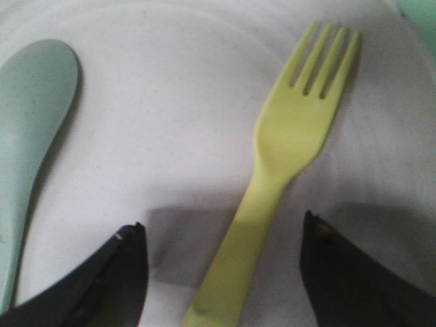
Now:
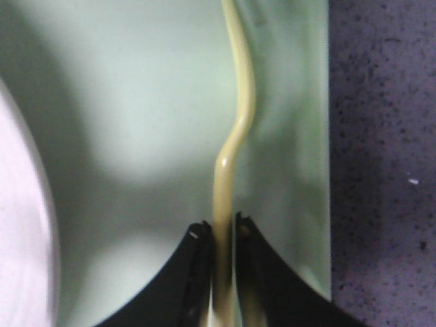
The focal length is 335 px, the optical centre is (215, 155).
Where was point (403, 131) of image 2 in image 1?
out of view
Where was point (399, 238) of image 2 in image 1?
out of view
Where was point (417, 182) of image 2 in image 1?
out of view
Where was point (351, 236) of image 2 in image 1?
out of view
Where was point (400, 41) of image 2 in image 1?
out of view
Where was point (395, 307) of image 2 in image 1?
out of view
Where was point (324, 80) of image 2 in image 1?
out of view
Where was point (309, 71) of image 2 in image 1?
out of view
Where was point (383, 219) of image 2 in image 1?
out of view
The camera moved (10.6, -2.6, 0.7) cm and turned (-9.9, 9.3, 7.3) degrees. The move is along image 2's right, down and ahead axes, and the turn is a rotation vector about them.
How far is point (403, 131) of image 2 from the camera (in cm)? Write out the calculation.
Match in image 1: out of view, so can't triangulate
Estimated depth ≈ 13.5 cm
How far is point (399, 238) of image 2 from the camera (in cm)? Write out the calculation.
Match in image 1: out of view, so can't triangulate
Estimated depth ≈ 14.1 cm
